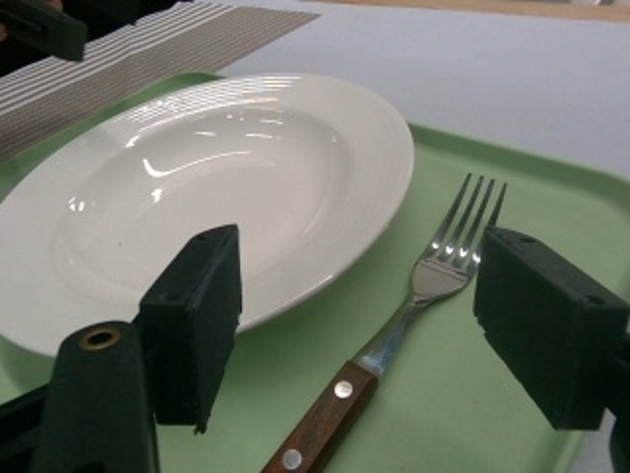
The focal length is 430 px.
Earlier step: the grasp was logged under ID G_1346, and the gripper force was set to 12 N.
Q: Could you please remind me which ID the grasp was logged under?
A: G_1346
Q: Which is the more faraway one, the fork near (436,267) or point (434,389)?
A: fork near (436,267)
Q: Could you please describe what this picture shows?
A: A white plate and a fork with a brown handle lie on a green tray, with dark gripper fingers in the foreground.
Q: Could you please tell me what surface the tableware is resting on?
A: A green tray
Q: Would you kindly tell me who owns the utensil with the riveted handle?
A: I can't tell who owns it from the photo.
